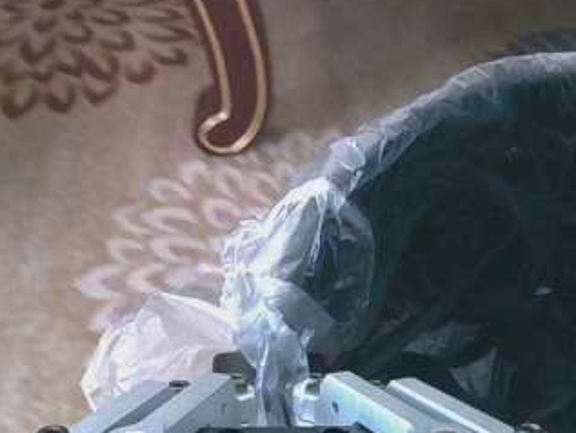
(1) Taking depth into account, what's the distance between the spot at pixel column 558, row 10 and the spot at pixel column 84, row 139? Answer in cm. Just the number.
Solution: 71.6
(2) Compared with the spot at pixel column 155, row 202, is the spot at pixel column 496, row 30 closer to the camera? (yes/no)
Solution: no
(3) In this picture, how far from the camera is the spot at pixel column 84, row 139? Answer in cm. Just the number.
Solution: 87.9
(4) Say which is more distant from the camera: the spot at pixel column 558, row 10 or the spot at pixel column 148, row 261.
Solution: spot at pixel column 558, row 10
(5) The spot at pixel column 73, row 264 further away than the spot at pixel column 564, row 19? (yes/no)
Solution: no
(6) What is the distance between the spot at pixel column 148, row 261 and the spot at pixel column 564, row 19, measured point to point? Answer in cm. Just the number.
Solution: 71.6
